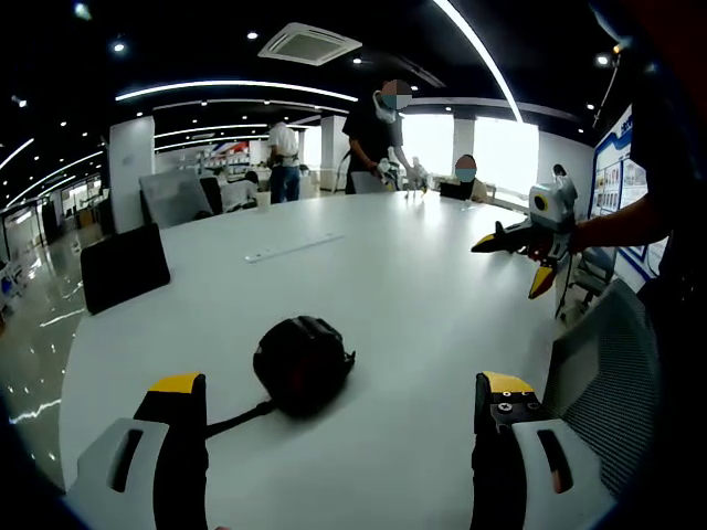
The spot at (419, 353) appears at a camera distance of 27.6 centimetres.
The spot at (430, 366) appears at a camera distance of 25.6 centimetres.
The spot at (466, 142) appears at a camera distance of 435.5 centimetres.
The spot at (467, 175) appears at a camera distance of 188.4 centimetres.
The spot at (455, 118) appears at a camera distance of 427.2 centimetres.
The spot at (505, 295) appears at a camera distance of 40.4 centimetres.
